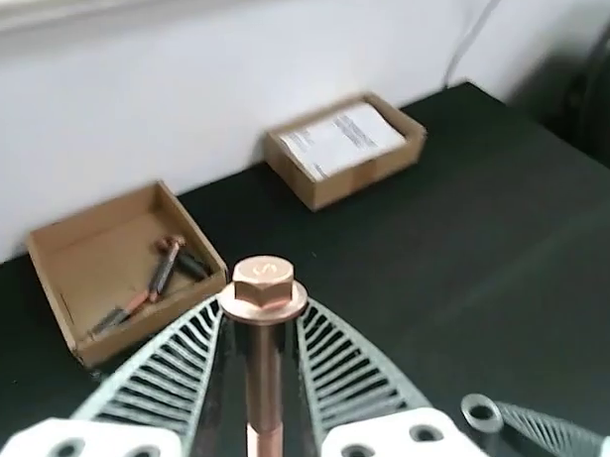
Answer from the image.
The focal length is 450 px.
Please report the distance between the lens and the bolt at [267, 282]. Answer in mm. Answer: 110 mm
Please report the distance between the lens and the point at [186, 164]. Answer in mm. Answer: 577 mm
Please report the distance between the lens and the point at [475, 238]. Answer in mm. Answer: 592 mm
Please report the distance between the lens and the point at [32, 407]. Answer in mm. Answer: 396 mm
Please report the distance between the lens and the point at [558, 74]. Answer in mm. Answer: 1067 mm
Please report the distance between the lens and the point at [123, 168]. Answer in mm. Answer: 522 mm
